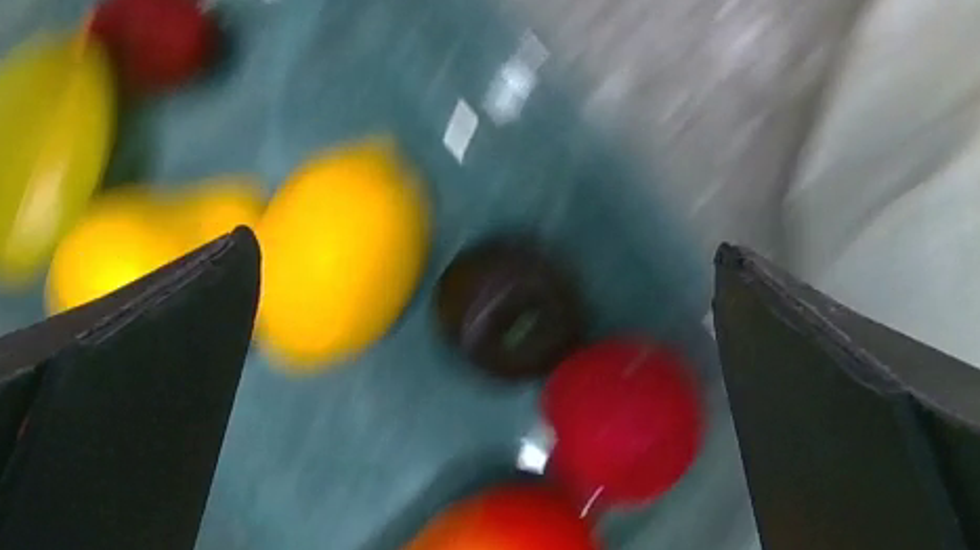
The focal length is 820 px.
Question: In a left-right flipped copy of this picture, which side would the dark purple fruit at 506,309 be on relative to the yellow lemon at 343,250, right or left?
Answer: left

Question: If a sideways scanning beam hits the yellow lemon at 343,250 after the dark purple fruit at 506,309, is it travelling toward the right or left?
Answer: left

